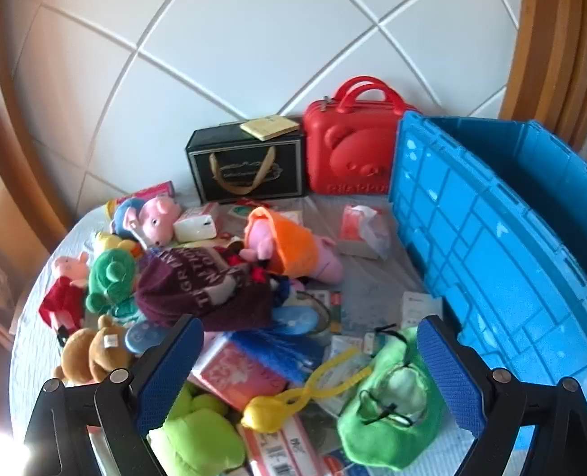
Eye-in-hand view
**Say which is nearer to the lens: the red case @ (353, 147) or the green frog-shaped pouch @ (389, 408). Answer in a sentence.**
The green frog-shaped pouch is closer to the camera.

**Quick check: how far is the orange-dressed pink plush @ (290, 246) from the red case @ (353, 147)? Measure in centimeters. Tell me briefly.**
Roughly 29.8 cm.

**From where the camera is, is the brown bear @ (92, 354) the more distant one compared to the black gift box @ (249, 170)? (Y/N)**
N

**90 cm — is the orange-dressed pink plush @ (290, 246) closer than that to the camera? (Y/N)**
Y

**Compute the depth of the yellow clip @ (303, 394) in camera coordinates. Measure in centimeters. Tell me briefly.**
33.1 cm from the camera.

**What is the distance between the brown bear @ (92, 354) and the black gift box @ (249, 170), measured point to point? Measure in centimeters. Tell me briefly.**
roughly 51.4 cm

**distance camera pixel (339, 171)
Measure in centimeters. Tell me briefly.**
Roughly 62.8 cm.

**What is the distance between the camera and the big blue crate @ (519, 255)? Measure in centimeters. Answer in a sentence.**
The depth is 21.8 cm.

